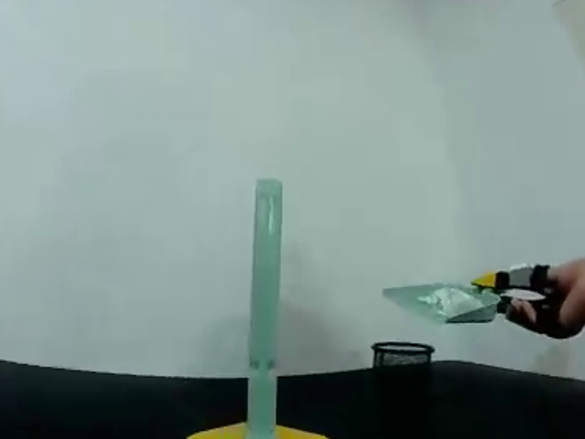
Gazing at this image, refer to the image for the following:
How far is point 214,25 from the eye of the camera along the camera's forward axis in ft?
2.216

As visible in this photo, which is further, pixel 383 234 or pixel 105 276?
pixel 383 234

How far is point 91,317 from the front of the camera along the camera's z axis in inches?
18.82

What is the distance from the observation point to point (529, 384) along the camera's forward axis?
45.5 centimetres

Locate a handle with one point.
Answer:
(262, 358)

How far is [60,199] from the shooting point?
0.487 meters

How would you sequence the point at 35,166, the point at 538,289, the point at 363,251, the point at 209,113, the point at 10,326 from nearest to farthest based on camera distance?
1. the point at 538,289
2. the point at 10,326
3. the point at 35,166
4. the point at 209,113
5. the point at 363,251

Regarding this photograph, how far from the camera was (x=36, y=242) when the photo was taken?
45.7 centimetres

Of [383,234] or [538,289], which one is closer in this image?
[538,289]

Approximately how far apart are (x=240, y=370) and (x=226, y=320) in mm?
102

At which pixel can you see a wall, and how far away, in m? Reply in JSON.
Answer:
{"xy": [109, 152], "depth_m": 0.538}

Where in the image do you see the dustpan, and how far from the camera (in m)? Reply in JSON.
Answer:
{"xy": [438, 300], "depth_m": 0.404}

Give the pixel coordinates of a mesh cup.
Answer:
(403, 356)

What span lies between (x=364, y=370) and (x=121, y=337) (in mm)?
500

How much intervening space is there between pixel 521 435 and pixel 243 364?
48.8 centimetres

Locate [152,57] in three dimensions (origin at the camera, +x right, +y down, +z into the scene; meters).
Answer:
(-0.283, -0.360, 0.603)

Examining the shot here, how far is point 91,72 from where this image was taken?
1.786 ft

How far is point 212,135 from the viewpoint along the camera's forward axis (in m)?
0.625

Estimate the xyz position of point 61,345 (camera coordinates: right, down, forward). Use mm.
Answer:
(-403, 207, 444)

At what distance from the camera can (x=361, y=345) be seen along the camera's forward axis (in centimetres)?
68.1

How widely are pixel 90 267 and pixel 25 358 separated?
8.58 inches
